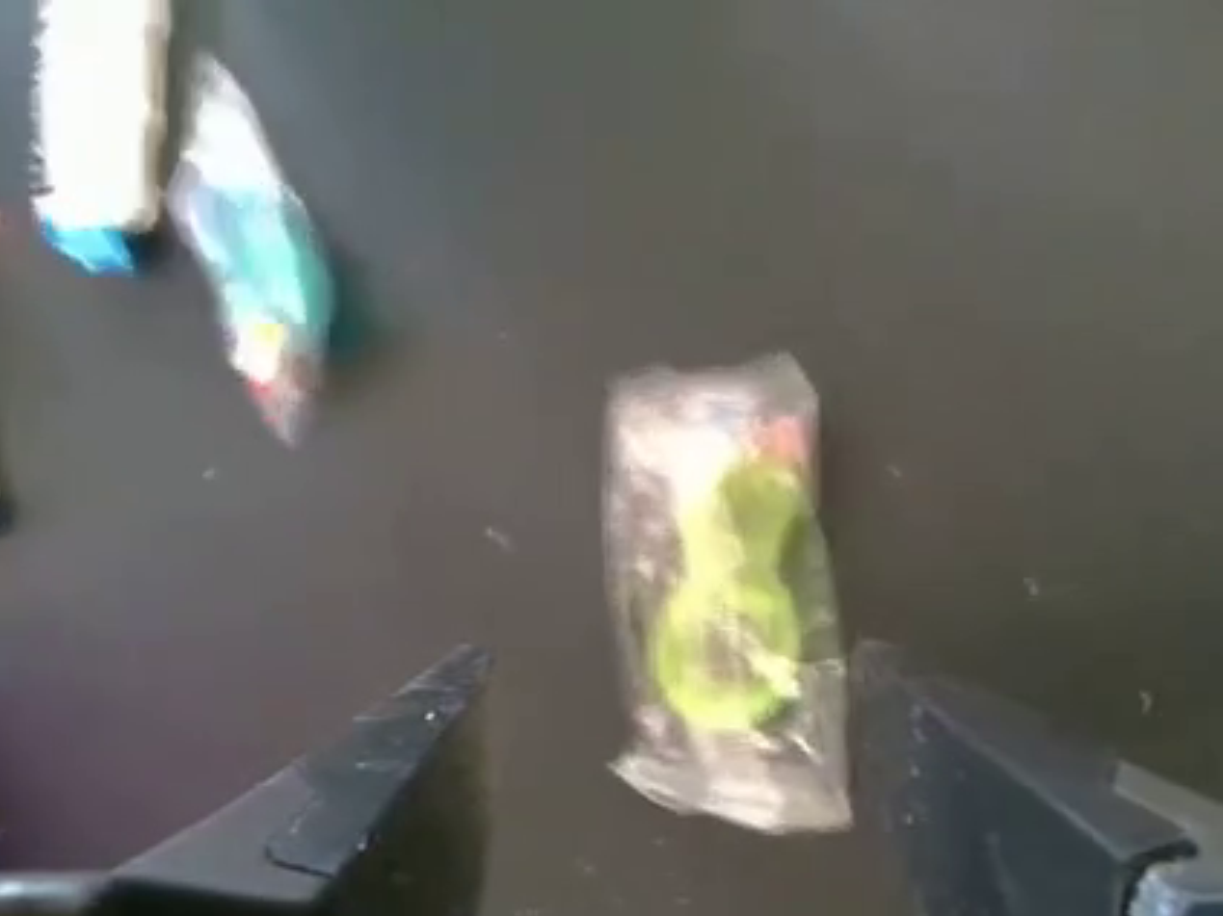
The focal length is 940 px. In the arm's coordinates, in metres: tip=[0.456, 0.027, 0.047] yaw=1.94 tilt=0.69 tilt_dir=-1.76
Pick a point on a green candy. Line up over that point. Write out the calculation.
Green candy: at (730, 590)
Going straight down, the gripper lands at: (838, 634)
Offset right in the image: about -0.017 m
Offset up in the image: about 0.006 m
Image right, in the arm's axes = (cos(yaw), sin(yaw)) = (cos(1.94), sin(1.94)) = (-0.361, 0.933)
Image up, in the arm's axes = (-sin(yaw), cos(yaw)) = (-0.933, -0.361)
Move = offset right * image right + offset up * image up = -0.017 * (-0.361, 0.933) + 0.006 * (-0.933, -0.361) = (0.001, -0.018) m
Goal = tip + move = (0.456, 0.027) + (0.001, -0.018) = (0.457, 0.009) m
Distance to move = sqrt(0.001^2 + (-0.018)^2) = 0.018 m
Already lined up (within 0.02 m)? 0.018 < 0.02, so yes
